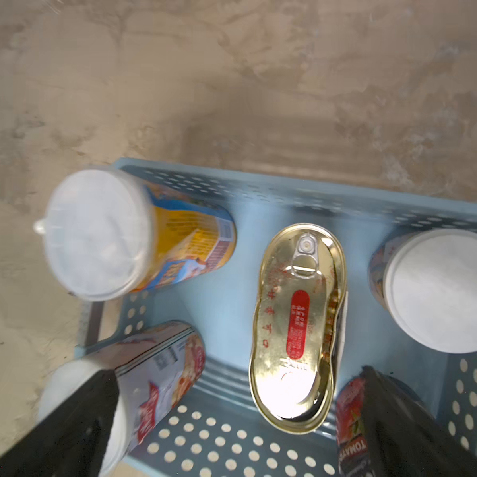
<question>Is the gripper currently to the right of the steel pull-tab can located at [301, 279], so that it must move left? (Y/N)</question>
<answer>N.</answer>
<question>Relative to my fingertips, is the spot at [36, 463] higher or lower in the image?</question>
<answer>In the image, the spot at [36, 463] appears lower than the fingertips.</answer>
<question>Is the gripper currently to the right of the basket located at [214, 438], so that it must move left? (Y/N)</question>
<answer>Y.</answer>
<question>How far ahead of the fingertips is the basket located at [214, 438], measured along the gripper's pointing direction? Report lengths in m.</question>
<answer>0.069 metres along the approach axis.</answer>
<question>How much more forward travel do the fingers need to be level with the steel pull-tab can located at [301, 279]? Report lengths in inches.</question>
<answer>Estimated 4.1 inches.</answer>
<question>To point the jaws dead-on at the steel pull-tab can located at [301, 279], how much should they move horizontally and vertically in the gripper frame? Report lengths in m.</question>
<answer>Go 0.047 metres right and 0.028 metres down.</answer>
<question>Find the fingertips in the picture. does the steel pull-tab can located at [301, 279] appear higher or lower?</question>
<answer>In the picture, the steel pull-tab can located at [301, 279] appears higher than the fingertips.</answer>
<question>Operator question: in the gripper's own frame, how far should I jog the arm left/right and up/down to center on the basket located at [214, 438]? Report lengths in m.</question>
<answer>The gripper should go 0.021 metres left and 0.157 metres down.</answer>
